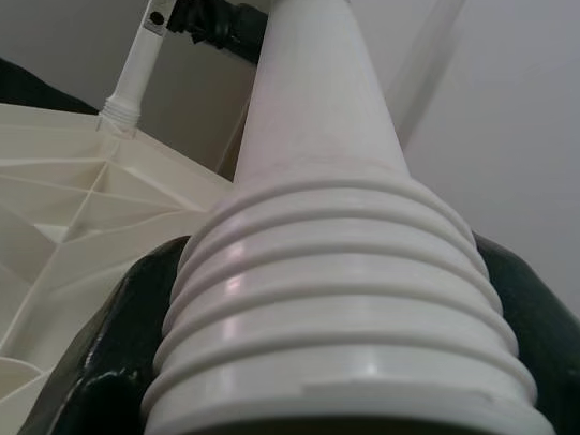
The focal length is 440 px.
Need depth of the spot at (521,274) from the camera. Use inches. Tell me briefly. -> The z-distance from the camera to the spot at (521,274) is 2.8 inches.
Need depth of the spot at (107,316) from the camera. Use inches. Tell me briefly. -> The z-distance from the camera to the spot at (107,316) is 2.5 inches.
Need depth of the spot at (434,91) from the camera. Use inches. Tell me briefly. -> The z-distance from the camera to the spot at (434,91) is 22.4 inches.
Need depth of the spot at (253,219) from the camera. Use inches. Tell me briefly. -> The z-distance from the camera to the spot at (253,219) is 2.4 inches.
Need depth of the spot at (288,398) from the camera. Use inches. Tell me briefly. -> The z-distance from the camera to the spot at (288,398) is 2.1 inches.
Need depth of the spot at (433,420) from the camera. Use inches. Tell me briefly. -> The z-distance from the camera to the spot at (433,420) is 2.0 inches.
